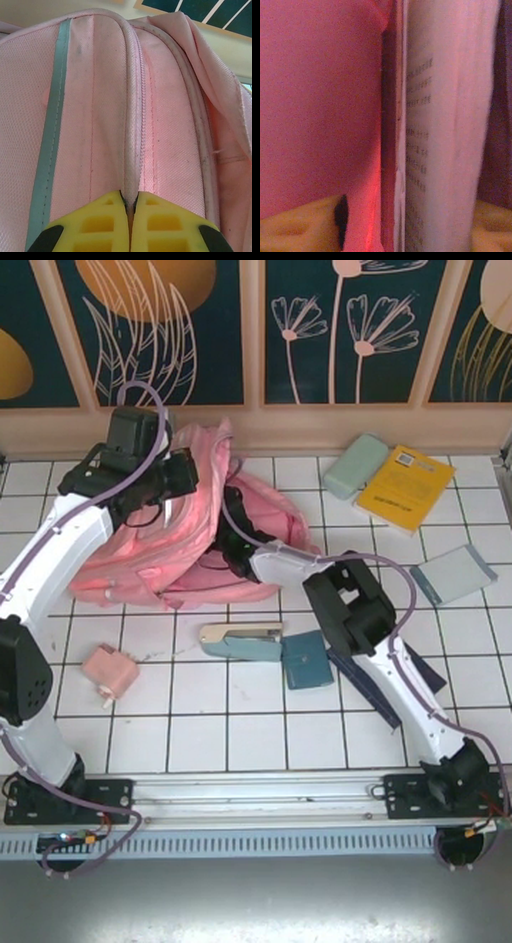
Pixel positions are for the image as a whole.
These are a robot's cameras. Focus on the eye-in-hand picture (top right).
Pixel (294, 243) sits 56 mm from the camera.
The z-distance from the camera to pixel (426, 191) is 61 mm.
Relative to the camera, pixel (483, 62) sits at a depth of 51 mm.
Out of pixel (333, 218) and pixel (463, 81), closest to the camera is pixel (463, 81).
